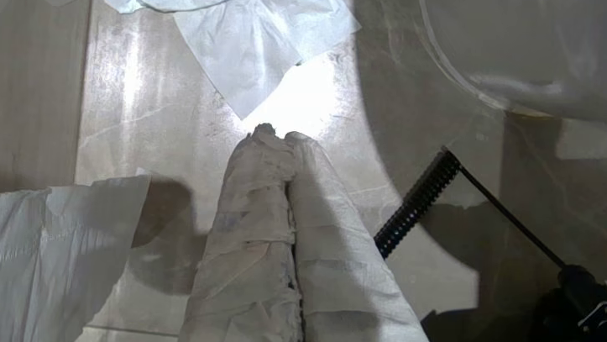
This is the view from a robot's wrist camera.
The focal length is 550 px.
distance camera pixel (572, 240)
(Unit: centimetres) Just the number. 66.7
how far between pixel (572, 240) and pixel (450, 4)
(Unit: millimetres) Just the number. 307
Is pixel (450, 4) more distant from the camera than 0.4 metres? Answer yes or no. Yes.
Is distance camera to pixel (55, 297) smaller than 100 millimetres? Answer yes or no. No.
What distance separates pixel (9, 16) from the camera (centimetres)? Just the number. 37.8
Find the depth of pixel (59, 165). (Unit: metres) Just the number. 0.522
